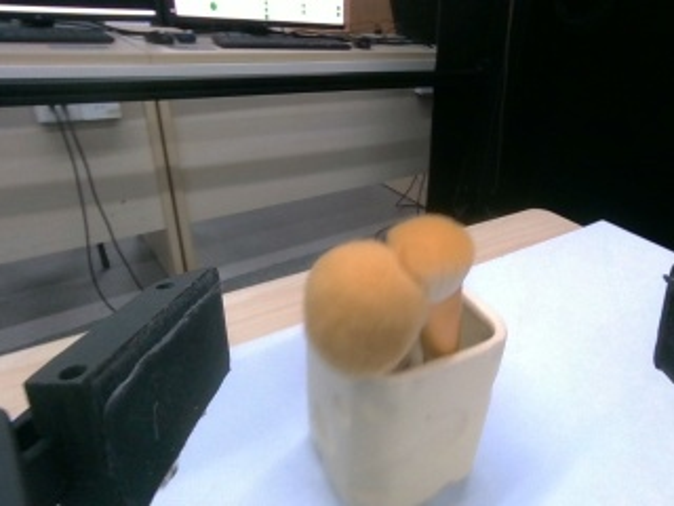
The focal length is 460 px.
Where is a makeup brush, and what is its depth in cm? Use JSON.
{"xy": [363, 302], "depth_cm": 14.1}
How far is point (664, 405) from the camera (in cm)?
33.2
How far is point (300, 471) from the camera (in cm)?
26.3
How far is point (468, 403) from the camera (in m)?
0.220
